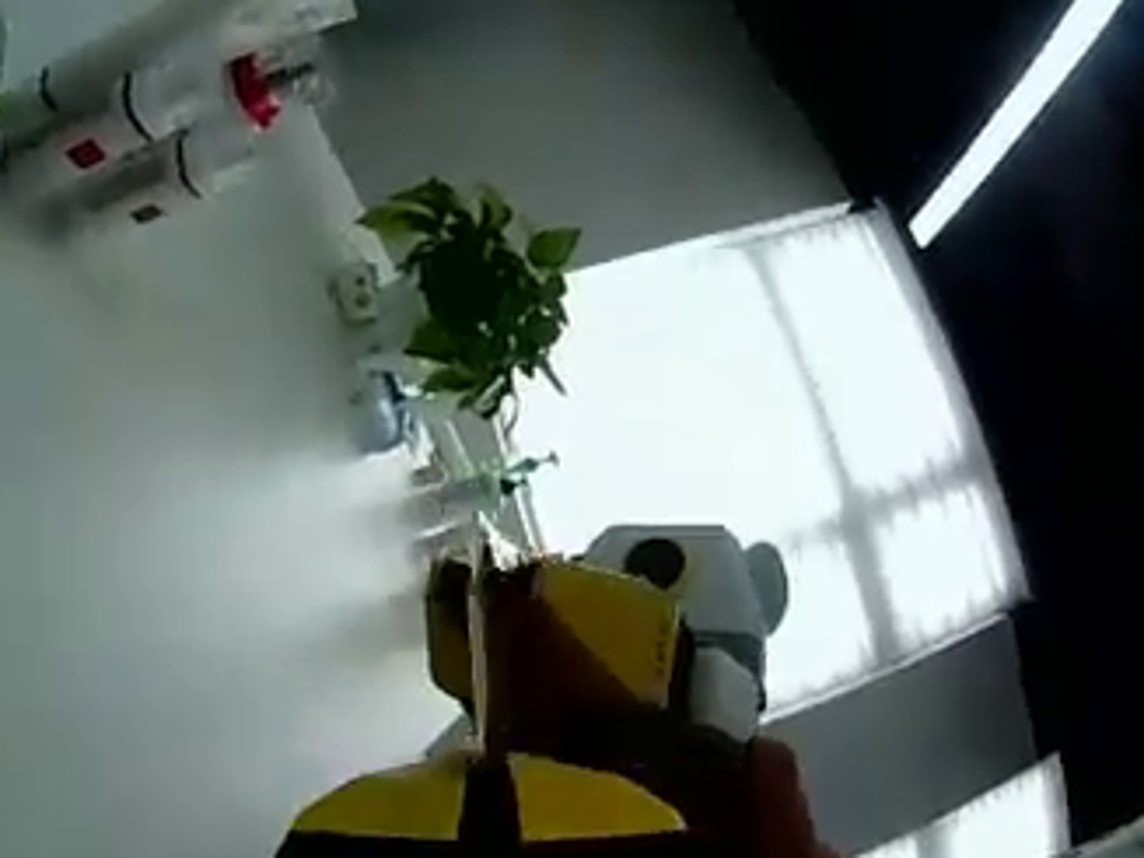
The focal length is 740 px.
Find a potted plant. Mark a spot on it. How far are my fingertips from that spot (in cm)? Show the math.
Where the fingertips would meet: at (463, 704), depth ≈ 12.4 cm
Potted plant: at (488, 327), depth ≈ 109.3 cm
Forward = object depth − fingertip depth = 109.3 − 12.4 = 96.9 cm
Right of the fingertips ≈ 1.8 cm
Down from the fingertips ≈ -18.6 cm
Total distance = √(forward² + right² + down²) = √(96.9² + 1.8² + (-18.6)²) = 98.7 cm
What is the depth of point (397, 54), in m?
2.801
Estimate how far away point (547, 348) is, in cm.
115.5
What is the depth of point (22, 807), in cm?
19.5
